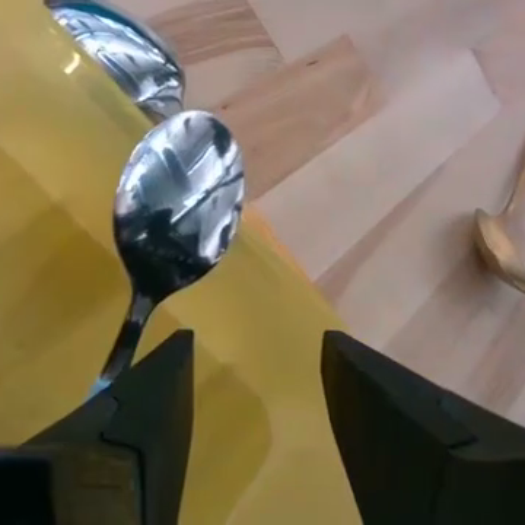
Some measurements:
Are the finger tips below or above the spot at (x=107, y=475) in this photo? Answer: above
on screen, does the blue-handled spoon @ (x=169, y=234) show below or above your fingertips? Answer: above
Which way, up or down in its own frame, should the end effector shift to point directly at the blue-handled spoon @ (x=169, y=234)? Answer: up
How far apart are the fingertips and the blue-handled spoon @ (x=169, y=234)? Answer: 3.4 cm
